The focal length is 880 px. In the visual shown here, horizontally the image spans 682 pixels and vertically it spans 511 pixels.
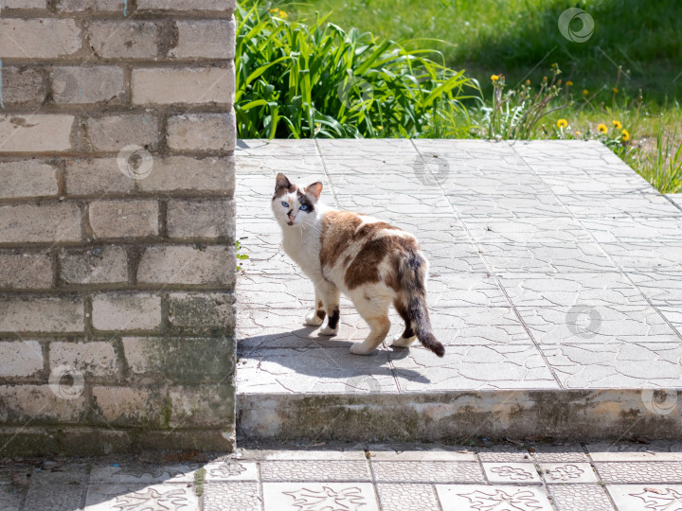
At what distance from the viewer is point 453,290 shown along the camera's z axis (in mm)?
4922

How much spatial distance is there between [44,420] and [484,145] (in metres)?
5.09

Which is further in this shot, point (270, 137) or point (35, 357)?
point (270, 137)

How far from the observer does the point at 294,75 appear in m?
7.92

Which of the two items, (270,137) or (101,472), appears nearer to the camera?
(101,472)

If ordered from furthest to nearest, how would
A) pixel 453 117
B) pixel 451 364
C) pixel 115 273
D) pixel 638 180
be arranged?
pixel 453 117 → pixel 638 180 → pixel 451 364 → pixel 115 273

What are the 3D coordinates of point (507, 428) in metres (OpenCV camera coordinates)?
(0.73, 0.76, 3.85)

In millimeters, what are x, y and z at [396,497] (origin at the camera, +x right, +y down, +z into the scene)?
(215, 941, 3408)

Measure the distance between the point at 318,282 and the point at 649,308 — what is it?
6.02ft

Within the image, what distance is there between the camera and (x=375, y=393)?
12.3ft

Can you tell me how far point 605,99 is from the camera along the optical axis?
10602 mm

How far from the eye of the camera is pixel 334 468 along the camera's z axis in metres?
3.59

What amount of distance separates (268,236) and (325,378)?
1.93 meters

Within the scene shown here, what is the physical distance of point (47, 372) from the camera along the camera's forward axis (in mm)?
3482

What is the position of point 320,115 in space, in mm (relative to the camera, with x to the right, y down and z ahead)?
(-186, -1275, 8000)

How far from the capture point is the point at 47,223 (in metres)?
3.29

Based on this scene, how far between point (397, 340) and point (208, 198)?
139 centimetres

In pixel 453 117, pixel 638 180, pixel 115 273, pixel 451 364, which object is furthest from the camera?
pixel 453 117

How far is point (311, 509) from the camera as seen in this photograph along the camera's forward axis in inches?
130

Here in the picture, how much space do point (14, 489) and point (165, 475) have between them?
22.5 inches

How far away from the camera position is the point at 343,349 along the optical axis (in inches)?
168

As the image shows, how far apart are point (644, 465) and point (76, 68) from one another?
276 centimetres

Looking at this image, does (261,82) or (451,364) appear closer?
(451,364)
